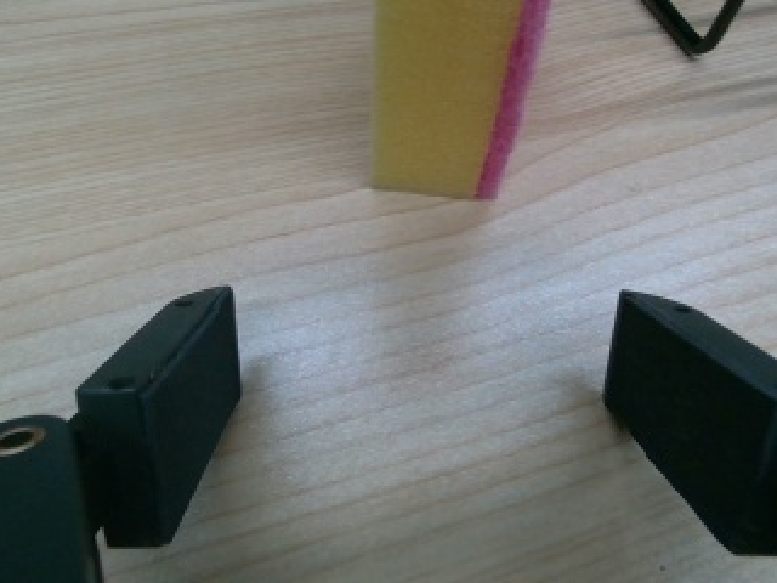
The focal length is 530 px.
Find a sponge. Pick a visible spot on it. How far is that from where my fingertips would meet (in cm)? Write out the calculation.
Where the fingertips would meet: pixel (416, 326), depth: about 11.4 cm
Sponge: pixel (460, 44), depth: about 9.3 cm
Ahead = object depth - fingertip depth = 9.3 - 11.4 = -2.1 cm
Right of the fingertips: about 0.6 cm
Down from the fingertips: about -5.1 cm
Distance = sqrt(ahead^2 + right^2 + down^2) = sqrt((-2.1)^2 + 0.6^2 + (-5.1)^2) = 5.5 cm
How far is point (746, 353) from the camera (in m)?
0.069
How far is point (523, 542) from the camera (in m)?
0.093
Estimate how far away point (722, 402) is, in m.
0.067
